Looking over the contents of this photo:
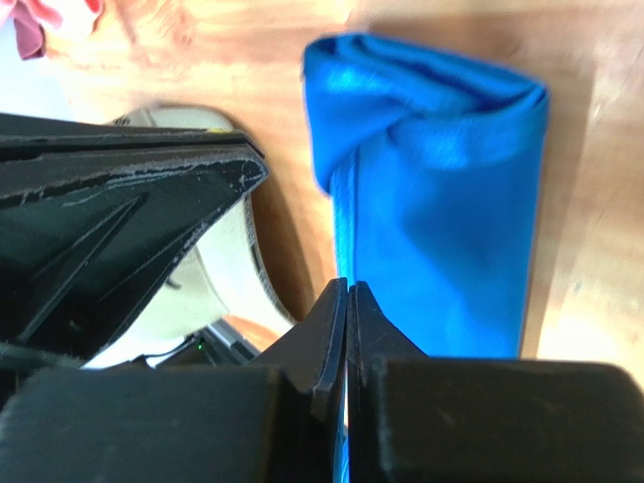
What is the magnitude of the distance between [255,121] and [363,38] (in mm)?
106

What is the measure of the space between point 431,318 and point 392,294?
0.016 metres

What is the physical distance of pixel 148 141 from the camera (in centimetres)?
12.3

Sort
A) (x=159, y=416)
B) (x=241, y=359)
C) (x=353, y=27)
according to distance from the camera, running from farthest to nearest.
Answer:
(x=241, y=359) > (x=353, y=27) > (x=159, y=416)

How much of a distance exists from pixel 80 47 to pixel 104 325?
38.2 centimetres

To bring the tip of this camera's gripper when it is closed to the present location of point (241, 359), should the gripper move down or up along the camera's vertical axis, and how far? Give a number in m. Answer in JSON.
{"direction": "down", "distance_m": 0.108}

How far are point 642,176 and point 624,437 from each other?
93 mm

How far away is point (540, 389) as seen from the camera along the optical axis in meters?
0.032

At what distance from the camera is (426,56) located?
0.116 metres

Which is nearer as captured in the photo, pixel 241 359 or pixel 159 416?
pixel 159 416

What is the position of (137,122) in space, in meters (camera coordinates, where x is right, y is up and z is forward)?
(-0.130, 0.084, 0.312)

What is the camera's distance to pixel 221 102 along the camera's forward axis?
0.811ft

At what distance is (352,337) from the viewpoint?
96mm

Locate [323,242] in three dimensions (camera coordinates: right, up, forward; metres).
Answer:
(0.001, -0.001, 0.229)

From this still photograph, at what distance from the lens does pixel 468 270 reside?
0.435 feet

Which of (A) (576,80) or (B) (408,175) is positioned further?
(B) (408,175)

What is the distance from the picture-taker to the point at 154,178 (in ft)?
0.386

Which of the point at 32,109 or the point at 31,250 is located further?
the point at 32,109

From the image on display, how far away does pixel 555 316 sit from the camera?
0.446ft

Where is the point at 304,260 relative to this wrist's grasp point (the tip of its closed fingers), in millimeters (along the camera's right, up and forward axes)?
(-18, 5, 107)

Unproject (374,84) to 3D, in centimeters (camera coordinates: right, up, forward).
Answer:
(1.5, 4.4, 12.0)

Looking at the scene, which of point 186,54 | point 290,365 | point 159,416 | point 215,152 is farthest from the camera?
point 186,54

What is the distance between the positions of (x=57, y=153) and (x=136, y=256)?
0.036 metres

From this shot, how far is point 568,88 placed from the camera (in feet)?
0.337

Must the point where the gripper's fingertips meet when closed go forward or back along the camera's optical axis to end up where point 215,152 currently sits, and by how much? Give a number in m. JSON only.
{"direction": "back", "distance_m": 0.025}

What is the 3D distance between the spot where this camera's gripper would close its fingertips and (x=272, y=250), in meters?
0.142
